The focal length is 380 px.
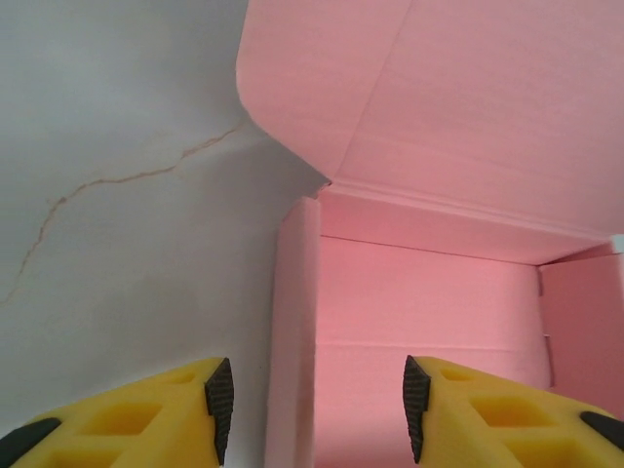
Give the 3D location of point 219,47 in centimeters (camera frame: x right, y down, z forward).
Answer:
(-3.9, -7.9, 16.1)

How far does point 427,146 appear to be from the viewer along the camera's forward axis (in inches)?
4.45

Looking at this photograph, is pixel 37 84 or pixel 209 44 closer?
pixel 37 84

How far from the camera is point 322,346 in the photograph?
0.154 m

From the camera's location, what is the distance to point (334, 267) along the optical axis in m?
0.162

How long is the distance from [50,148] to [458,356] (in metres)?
0.186

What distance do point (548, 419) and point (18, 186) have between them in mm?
156

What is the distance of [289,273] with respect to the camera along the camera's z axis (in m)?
0.127

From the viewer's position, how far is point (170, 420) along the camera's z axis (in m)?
0.063

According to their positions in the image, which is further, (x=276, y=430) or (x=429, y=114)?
(x=276, y=430)

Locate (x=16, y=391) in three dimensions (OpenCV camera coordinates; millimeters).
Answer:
(-90, 48, 115)

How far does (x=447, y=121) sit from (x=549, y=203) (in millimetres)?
71

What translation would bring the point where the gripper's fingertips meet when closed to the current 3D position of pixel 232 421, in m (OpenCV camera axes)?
(-0.030, 0.032, 0.043)

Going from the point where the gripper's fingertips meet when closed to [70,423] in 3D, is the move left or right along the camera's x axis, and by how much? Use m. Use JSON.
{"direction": "left", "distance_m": 0.041}

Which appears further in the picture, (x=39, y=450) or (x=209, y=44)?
(x=209, y=44)

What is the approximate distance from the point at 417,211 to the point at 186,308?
90mm

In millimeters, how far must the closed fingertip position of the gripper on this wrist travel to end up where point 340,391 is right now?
67

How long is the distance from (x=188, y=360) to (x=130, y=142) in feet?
0.269

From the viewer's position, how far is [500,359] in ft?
0.610

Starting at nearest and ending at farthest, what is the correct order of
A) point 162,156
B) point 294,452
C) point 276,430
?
point 294,452 → point 276,430 → point 162,156

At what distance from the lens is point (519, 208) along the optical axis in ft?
0.483

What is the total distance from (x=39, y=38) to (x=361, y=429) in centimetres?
19.0

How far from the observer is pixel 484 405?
2.76 inches

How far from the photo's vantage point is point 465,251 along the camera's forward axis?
0.594ft

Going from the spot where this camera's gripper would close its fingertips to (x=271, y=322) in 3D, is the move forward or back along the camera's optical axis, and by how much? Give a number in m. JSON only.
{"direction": "forward", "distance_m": 0.054}

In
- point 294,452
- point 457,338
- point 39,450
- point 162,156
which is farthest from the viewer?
point 457,338

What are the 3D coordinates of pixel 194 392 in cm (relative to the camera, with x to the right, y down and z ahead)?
(-2.2, 3.0, 7.2)
